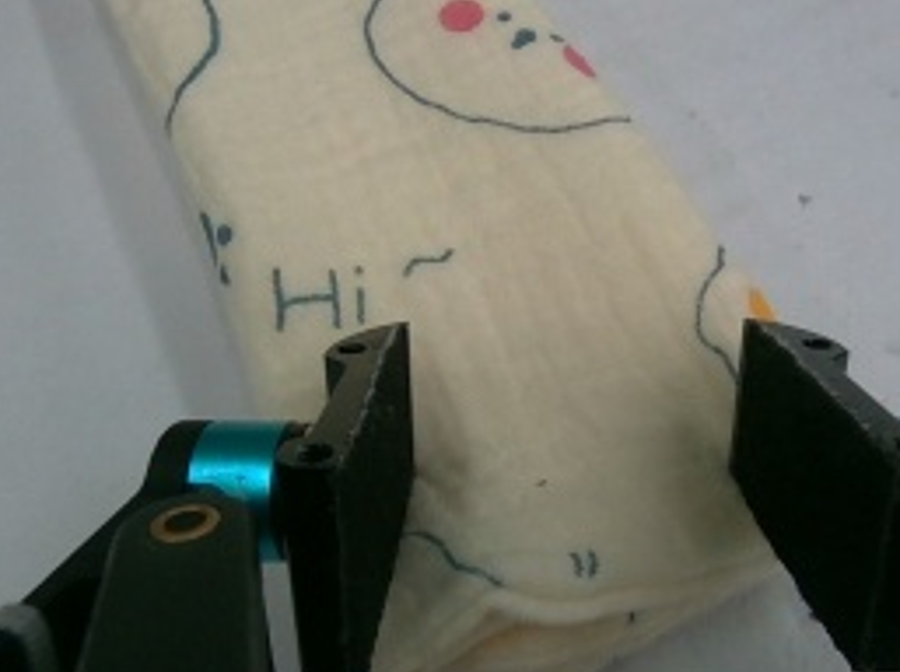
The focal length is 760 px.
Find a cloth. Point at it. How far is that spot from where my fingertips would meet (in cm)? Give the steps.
Where the fingertips would meet: at (556, 400), depth ≈ 11.2 cm
Cloth: at (432, 187), depth ≈ 11.5 cm
Forward = object depth − fingertip depth = 11.5 − 11.2 = 0.3 cm
Right of the fingertips ≈ -1.8 cm
Down from the fingertips ≈ -3.2 cm
Straight-line distance = √(forward² + right² + down²) = √(0.3² + (-1.8)² + (-3.2)²) = 3.7 cm
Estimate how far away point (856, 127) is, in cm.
14.5
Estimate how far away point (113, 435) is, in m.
0.114
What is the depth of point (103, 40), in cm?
15.8
